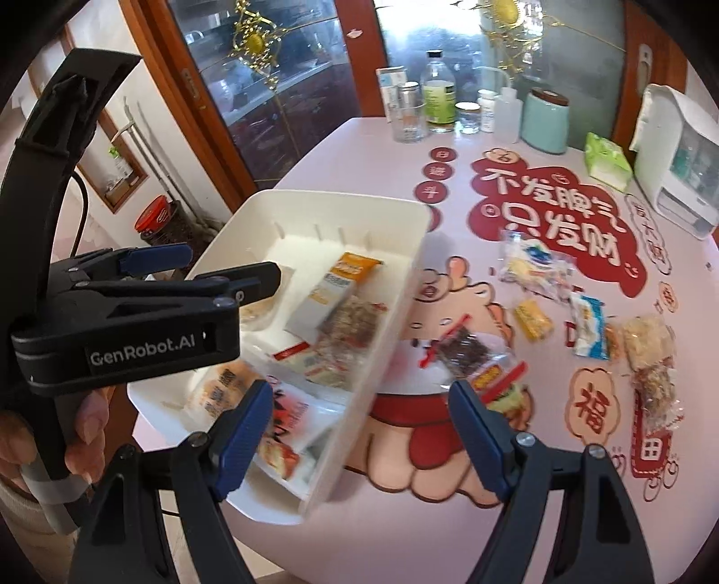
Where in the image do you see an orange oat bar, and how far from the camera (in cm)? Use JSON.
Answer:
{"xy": [335, 288], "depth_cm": 29.8}

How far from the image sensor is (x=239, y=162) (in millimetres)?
943

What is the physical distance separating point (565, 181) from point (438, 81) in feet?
1.037

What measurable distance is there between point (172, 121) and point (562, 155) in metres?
1.351

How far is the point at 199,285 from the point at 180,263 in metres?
0.098

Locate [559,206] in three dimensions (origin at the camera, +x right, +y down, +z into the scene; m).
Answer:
(0.318, -0.165, 0.333)

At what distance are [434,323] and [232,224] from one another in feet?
0.890

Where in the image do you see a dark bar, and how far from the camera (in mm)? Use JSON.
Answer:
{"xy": [465, 353], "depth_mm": 237}

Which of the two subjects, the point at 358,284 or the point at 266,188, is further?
the point at 266,188

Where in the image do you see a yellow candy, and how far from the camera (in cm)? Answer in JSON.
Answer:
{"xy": [533, 319], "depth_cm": 24.1}

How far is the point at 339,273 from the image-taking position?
1.018 feet

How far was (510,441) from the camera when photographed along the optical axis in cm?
7.4

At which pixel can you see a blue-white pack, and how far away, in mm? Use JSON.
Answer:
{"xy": [587, 324], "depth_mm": 215}

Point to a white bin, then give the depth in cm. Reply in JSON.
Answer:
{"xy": [405, 288], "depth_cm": 21.9}

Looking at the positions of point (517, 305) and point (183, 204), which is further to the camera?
point (183, 204)

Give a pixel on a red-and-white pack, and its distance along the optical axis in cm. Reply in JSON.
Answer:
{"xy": [288, 427], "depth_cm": 18.7}

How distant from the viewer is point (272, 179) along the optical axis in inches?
40.16

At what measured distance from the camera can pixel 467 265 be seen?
309mm

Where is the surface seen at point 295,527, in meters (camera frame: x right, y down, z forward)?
(-0.063, 0.211, 0.198)

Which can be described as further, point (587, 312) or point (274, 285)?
point (587, 312)

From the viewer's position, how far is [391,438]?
0.231m

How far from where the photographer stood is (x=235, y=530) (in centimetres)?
19.9

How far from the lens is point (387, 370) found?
0.868 ft
